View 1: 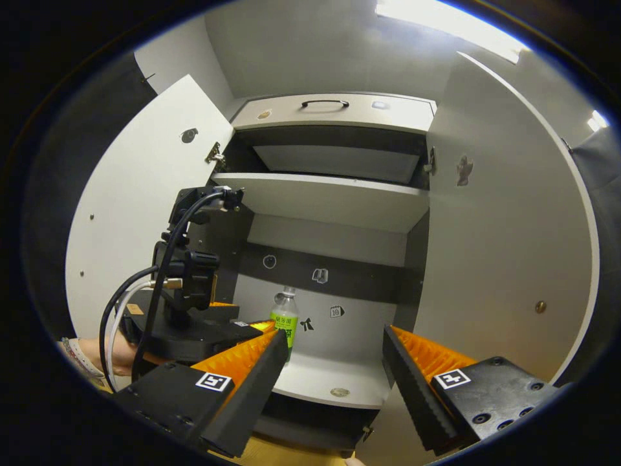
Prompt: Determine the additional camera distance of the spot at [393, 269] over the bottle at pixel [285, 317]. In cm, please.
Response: 13.0 centimetres

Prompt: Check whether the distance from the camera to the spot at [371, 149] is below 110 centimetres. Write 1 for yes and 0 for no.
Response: 1

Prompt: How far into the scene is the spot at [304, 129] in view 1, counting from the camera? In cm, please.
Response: 43.0 centimetres

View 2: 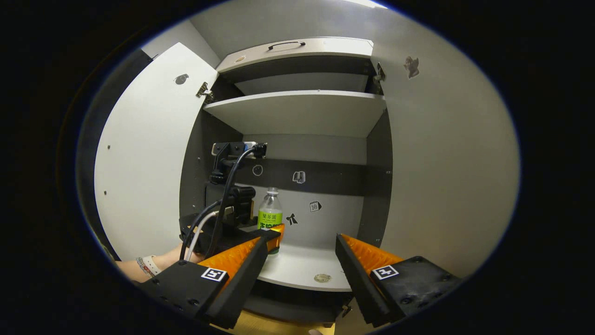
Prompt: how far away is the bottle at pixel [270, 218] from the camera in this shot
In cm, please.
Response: 33.1 centimetres

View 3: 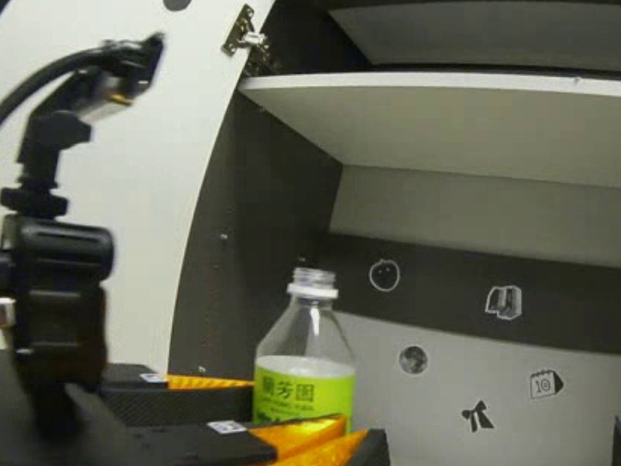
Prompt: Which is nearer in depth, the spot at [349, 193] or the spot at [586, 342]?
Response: The spot at [586, 342]

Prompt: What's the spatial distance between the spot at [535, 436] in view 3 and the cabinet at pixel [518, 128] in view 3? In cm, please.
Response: 40.2 centimetres

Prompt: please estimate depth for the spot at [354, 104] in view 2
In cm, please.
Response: 28.9 centimetres

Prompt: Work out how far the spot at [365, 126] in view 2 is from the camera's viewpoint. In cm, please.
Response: 38.3 centimetres

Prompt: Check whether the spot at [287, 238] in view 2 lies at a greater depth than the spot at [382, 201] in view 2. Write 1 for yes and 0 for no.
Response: 1

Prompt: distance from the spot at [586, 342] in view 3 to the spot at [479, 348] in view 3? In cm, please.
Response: 12.8 centimetres

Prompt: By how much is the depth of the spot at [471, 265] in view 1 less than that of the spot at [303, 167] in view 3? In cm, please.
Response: 46.6 centimetres

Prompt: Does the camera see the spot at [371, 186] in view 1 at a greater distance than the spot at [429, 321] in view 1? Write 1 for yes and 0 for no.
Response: 1

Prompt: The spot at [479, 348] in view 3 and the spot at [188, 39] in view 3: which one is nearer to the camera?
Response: The spot at [188, 39] in view 3

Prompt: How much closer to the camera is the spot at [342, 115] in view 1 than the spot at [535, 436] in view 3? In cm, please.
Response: 9.1 centimetres

